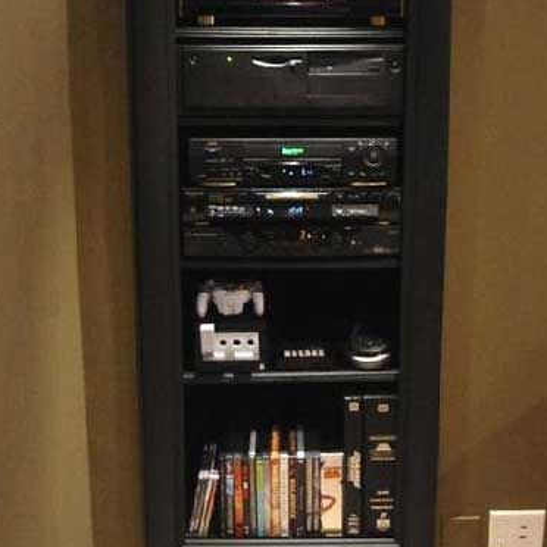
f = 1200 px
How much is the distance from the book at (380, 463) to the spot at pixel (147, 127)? 0.84 meters
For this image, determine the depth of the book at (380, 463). 2.48 meters
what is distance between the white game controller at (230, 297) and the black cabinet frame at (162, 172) 0.30 meters
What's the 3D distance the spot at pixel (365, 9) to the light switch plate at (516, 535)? 1.15 meters
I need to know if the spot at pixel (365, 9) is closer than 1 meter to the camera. no
